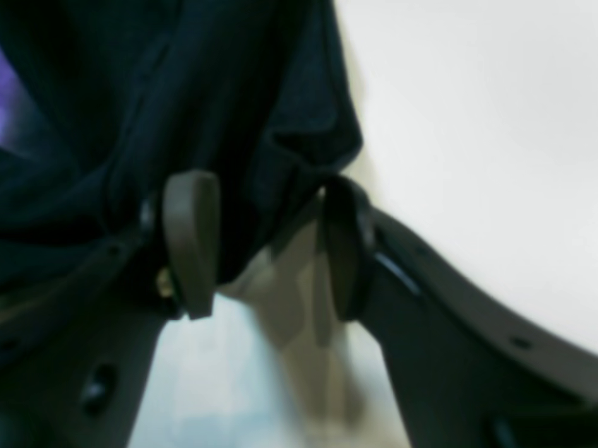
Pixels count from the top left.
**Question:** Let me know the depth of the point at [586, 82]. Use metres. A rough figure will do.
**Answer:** 0.11 metres.

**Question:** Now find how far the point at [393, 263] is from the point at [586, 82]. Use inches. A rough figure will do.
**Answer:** 4 inches.

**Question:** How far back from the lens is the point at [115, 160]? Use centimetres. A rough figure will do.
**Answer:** 11 centimetres.

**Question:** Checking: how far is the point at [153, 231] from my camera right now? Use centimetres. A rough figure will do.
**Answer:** 8 centimetres.

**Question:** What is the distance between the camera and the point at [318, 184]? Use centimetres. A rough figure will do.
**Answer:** 11 centimetres.

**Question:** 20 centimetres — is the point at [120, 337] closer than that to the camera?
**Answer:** Yes.

